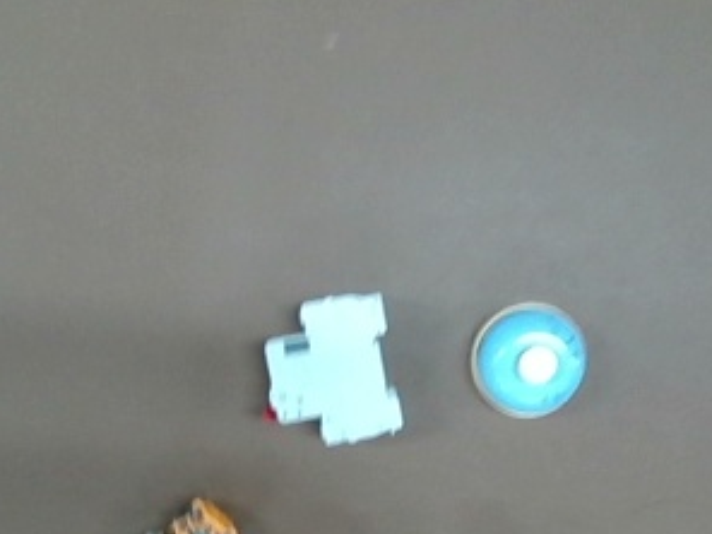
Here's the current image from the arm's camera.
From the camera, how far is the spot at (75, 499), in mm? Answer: From the lens, the spot at (75, 499) is about 533 millimeters away.
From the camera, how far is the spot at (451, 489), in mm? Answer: From the lens, the spot at (451, 489) is about 532 millimeters away.
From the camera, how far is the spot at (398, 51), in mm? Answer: From the lens, the spot at (398, 51) is about 534 millimeters away.
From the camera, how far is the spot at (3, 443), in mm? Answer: From the lens, the spot at (3, 443) is about 533 millimeters away.
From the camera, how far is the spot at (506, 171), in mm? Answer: From the lens, the spot at (506, 171) is about 533 millimeters away.
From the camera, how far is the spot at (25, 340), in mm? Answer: From the lens, the spot at (25, 340) is about 534 millimeters away.
